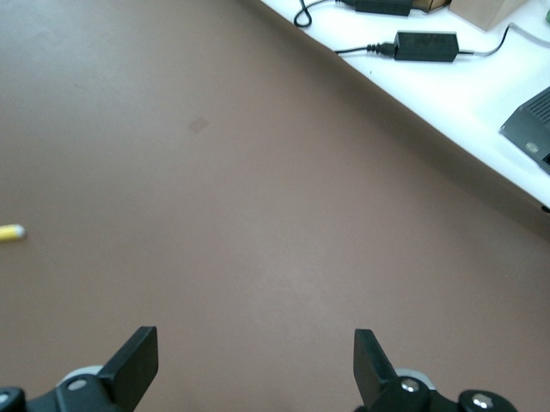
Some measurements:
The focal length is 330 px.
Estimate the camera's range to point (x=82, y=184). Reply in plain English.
The depth at point (x=82, y=184) is 50.5 cm.
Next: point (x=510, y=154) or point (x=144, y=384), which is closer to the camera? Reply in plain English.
From the camera's viewpoint, the closer of point (x=510, y=154) and point (x=144, y=384) is point (x=144, y=384).
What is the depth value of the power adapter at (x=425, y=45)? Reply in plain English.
The camera is separated from the power adapter at (x=425, y=45) by 57.3 cm.
